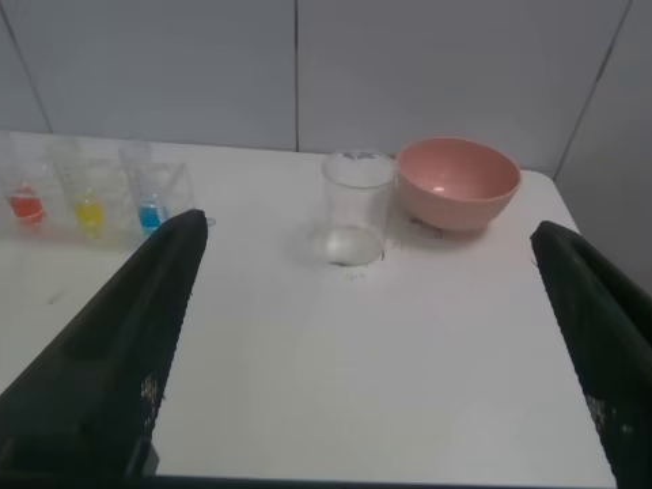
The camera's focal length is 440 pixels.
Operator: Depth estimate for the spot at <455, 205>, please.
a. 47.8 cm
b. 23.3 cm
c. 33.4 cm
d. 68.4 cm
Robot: a.
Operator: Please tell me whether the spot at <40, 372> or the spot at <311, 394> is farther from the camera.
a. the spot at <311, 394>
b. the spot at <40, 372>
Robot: a.
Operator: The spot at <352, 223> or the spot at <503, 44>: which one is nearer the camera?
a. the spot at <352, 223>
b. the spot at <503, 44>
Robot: a.
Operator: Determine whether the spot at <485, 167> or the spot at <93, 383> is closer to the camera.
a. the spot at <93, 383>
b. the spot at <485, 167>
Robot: a.
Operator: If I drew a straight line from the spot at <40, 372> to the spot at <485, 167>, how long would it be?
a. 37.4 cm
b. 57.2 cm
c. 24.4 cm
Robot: b.
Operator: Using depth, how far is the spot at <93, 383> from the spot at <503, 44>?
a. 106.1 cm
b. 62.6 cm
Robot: b.
